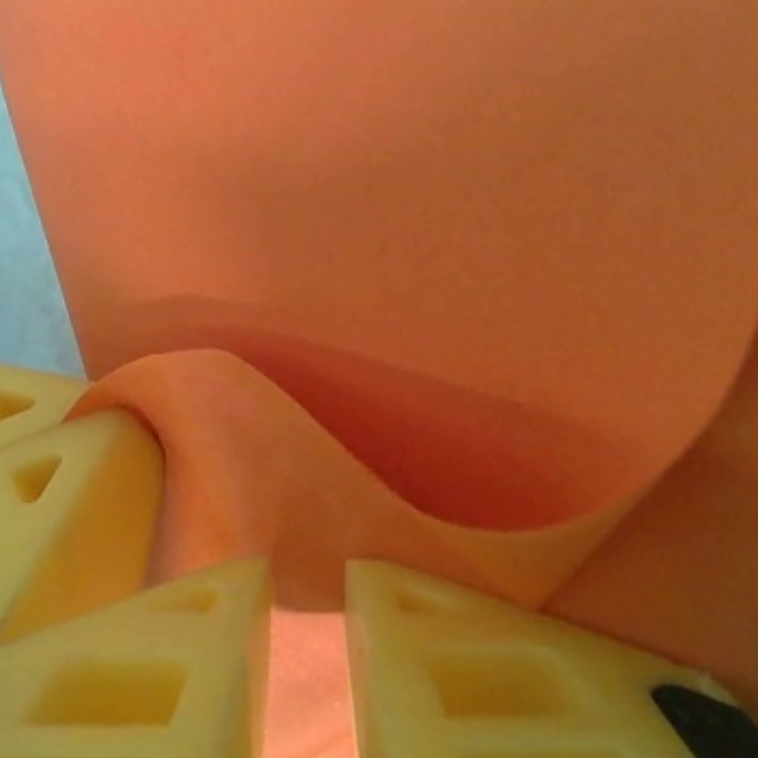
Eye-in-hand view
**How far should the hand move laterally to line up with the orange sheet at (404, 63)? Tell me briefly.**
Best guess: 0.7 centimetres to the right.

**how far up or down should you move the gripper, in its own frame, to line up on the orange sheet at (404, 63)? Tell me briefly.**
5.9 centimetres up in the tool frame.

